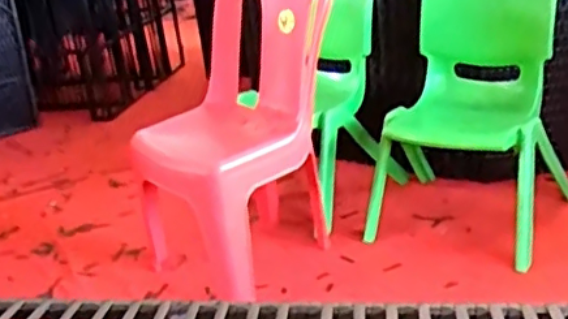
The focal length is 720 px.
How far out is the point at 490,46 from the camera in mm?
1614

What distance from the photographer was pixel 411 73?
1.837 meters

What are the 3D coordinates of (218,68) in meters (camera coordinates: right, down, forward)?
(-0.148, -0.202, 1.644)

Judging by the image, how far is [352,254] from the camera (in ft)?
5.288

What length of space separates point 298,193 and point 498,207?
517 mm

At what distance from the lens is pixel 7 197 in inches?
82.32

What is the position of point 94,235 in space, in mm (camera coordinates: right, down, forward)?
(-477, 191, 1803)

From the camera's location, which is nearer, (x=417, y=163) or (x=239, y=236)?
(x=239, y=236)

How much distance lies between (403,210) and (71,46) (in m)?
1.672

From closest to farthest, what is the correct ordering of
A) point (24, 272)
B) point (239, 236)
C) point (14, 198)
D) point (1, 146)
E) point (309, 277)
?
point (239, 236), point (309, 277), point (24, 272), point (14, 198), point (1, 146)

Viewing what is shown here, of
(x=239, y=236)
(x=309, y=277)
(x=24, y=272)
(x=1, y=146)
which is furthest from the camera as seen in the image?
(x=1, y=146)

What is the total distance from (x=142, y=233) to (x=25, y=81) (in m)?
1.233

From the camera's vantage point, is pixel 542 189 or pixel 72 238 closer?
pixel 542 189

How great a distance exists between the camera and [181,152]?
1593 millimetres

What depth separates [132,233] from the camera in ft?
5.787

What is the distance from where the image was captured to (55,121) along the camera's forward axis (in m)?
2.712

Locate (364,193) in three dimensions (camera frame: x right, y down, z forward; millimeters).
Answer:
(192, 83, 1739)

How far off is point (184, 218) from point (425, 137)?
1.870ft

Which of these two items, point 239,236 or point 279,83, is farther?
point 279,83

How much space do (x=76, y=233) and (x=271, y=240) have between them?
1.770ft

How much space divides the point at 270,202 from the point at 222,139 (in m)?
0.221

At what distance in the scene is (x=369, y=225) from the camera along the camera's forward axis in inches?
64.25

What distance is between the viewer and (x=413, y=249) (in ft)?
5.186
